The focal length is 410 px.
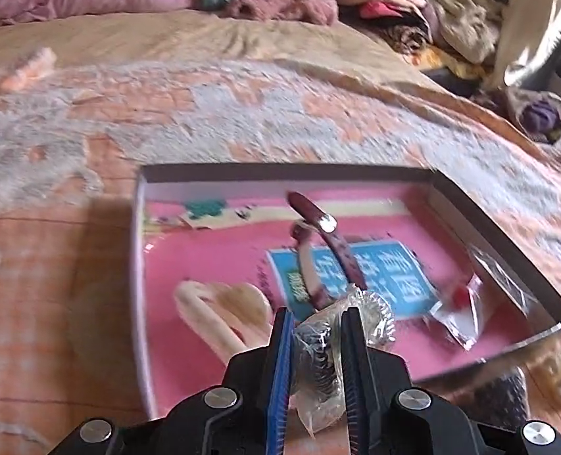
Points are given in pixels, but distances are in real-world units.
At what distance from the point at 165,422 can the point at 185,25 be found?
121.3 cm

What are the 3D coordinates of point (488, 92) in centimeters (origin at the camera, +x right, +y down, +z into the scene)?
(91.2, -60.3, 155.9)

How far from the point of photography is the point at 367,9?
151.5cm

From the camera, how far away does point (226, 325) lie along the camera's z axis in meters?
0.217

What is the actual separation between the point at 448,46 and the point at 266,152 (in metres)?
1.537

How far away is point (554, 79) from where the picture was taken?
1601mm

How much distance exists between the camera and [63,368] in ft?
0.659

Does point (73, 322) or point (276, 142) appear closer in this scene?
point (73, 322)

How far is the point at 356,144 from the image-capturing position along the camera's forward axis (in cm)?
52.1

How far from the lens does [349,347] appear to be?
10.0 cm

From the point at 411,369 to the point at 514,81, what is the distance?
173.7cm

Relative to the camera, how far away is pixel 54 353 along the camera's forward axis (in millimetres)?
208

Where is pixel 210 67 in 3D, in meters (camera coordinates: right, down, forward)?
(-0.128, -0.285, 0.679)

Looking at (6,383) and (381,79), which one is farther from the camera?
(381,79)

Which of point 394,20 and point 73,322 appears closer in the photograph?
point 73,322

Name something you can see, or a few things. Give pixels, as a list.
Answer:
- clear bag (323, 364)

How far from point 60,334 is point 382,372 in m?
0.210

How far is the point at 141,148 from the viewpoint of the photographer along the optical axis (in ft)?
1.370
